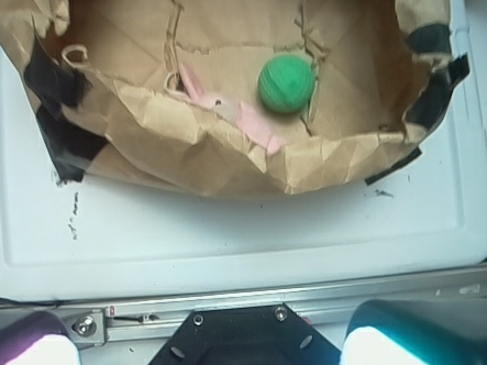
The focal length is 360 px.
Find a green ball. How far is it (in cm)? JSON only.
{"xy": [288, 85], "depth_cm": 25.6}
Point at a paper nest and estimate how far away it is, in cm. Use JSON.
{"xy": [194, 156], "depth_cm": 18.8}
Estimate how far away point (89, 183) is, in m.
0.283
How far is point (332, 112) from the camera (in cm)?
28.0
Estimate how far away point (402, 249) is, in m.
0.271
